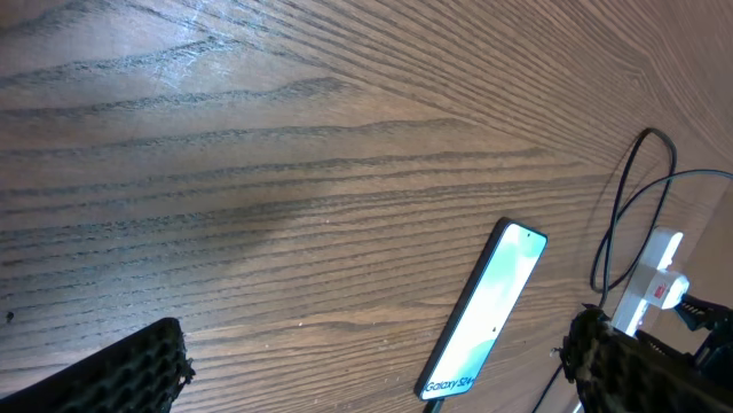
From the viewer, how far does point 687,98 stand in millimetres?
410

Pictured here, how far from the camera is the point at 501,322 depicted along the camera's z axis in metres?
0.317

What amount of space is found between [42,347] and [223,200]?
0.078 meters

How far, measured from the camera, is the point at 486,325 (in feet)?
0.996

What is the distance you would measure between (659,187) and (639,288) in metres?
0.167

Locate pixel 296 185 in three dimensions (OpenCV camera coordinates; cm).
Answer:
(-3.1, -1.0, 16.3)

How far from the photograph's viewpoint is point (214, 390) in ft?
0.583

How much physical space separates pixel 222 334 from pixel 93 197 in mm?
81

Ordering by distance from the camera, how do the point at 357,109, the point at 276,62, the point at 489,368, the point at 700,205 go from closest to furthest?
the point at 276,62
the point at 357,109
the point at 489,368
the point at 700,205

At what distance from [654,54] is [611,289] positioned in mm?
325

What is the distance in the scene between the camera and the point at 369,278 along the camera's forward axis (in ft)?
0.698

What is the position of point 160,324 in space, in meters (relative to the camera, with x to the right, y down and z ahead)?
(-0.049, 0.028, 0.088)

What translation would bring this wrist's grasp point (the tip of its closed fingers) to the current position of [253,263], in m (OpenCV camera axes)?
(-0.050, -0.009, 0.070)

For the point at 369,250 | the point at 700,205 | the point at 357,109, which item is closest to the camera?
the point at 357,109

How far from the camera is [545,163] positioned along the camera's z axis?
28.1cm

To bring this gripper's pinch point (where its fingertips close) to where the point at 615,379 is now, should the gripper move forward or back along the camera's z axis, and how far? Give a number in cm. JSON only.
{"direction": "back", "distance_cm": 2.5}

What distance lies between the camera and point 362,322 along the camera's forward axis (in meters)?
0.224

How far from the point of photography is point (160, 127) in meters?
0.125

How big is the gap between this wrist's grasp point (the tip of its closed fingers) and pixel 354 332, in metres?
0.134

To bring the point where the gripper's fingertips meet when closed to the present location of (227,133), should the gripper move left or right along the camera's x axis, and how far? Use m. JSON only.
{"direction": "left", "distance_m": 0.051}

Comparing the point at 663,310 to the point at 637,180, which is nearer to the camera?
the point at 637,180

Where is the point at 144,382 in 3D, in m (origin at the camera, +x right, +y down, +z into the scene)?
(-0.049, 0.039, 0.082)

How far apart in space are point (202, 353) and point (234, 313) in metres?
0.022

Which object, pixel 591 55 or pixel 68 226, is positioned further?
pixel 591 55

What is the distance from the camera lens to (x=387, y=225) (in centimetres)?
20.5

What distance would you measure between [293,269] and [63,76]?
11.2 cm

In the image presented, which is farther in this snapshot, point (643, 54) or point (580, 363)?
point (643, 54)
